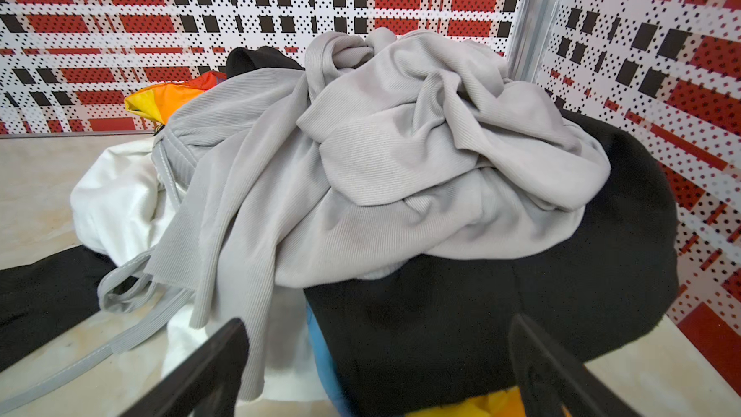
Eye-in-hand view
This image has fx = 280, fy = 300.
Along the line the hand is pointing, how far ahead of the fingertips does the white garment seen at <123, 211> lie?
approx. 111 mm
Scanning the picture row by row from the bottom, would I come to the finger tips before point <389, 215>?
yes
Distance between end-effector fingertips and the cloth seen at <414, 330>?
approx. 44 mm
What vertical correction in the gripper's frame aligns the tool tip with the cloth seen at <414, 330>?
32 mm down
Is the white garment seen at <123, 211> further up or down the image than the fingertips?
up
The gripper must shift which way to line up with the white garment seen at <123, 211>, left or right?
left
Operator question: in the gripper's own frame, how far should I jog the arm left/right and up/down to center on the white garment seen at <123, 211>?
184 mm to the left / 26 mm down
